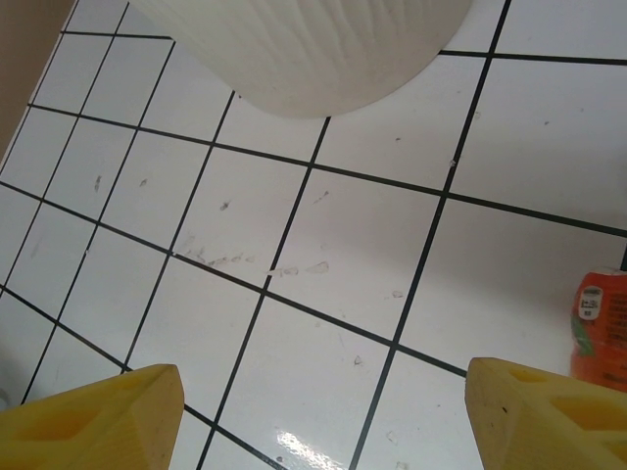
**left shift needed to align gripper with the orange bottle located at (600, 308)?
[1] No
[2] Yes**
1

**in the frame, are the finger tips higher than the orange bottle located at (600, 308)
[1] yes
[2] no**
2

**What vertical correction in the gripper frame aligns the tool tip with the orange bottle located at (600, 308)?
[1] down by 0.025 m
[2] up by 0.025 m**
1

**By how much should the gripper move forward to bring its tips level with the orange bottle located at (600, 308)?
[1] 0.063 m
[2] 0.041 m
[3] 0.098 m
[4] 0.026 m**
1

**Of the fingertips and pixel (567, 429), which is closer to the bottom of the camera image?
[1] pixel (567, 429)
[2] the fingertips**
1

